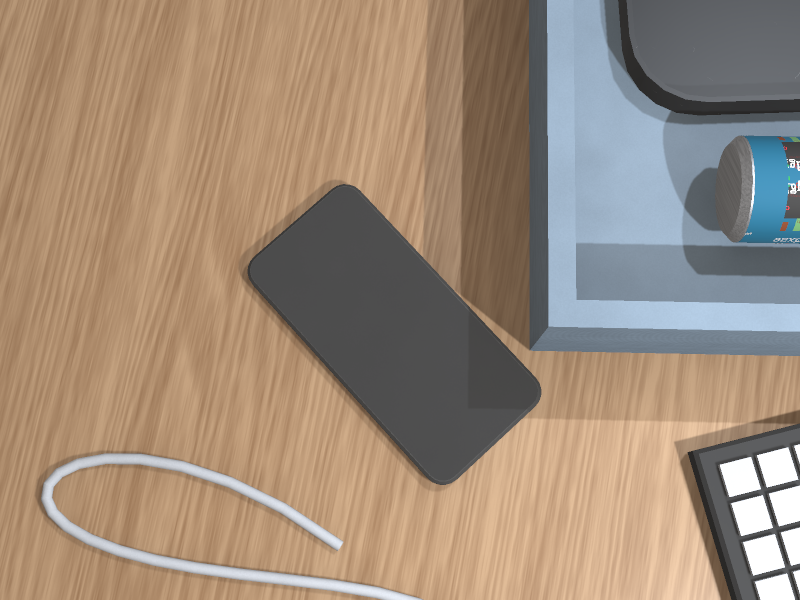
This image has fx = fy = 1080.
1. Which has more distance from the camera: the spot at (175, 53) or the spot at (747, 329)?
It would be the spot at (175, 53).
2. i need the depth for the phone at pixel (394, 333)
It's 549 millimetres away.
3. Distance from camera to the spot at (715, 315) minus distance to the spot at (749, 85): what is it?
-93 millimetres.
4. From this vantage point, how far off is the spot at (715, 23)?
Looks like 582 millimetres.
